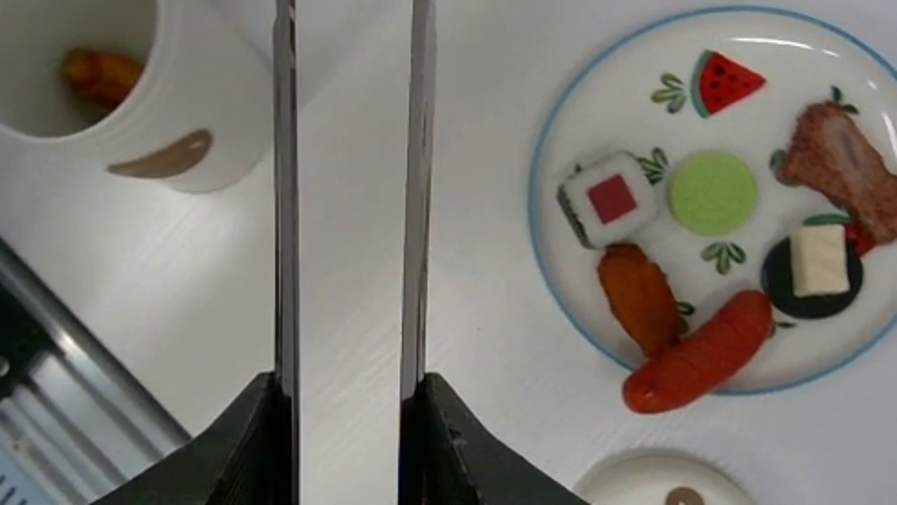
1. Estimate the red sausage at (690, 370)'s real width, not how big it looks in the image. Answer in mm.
26 millimetres
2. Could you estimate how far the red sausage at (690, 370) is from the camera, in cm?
35.4 centimetres
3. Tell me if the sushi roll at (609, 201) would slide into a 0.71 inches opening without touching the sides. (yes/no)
No
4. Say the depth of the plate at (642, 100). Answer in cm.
39.6 centimetres
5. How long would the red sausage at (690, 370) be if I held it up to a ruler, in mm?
89 millimetres
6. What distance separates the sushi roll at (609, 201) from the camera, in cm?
37.5 centimetres
